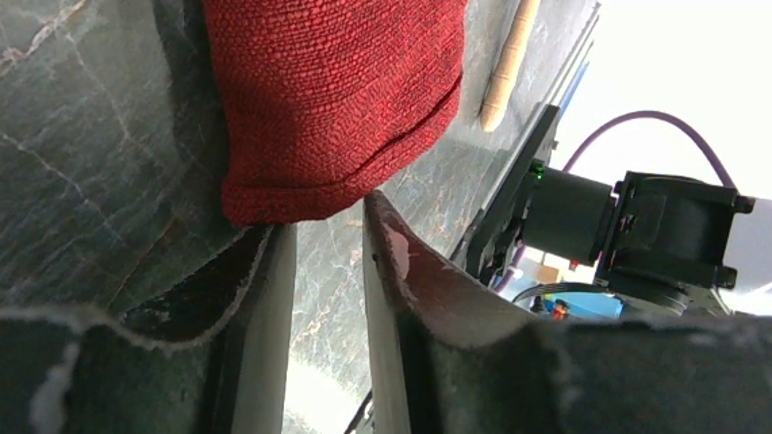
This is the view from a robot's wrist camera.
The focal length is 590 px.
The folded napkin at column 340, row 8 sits 6.3 centimeters from the gripper's fingertips.
